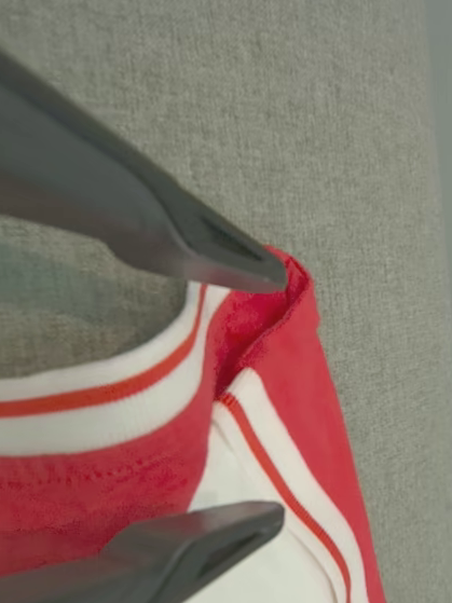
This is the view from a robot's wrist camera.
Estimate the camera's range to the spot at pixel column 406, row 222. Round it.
19 cm
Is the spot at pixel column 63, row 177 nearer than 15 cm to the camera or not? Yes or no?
yes
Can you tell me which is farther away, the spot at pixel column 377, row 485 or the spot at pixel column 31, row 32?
the spot at pixel column 377, row 485
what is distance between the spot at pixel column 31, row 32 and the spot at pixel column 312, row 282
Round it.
9 cm
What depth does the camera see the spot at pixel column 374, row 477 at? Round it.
17 cm
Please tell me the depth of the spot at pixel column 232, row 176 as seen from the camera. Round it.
15 cm
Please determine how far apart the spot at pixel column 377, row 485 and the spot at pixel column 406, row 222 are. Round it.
10 cm
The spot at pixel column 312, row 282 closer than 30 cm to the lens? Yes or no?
yes
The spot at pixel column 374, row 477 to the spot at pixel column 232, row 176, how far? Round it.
11 cm
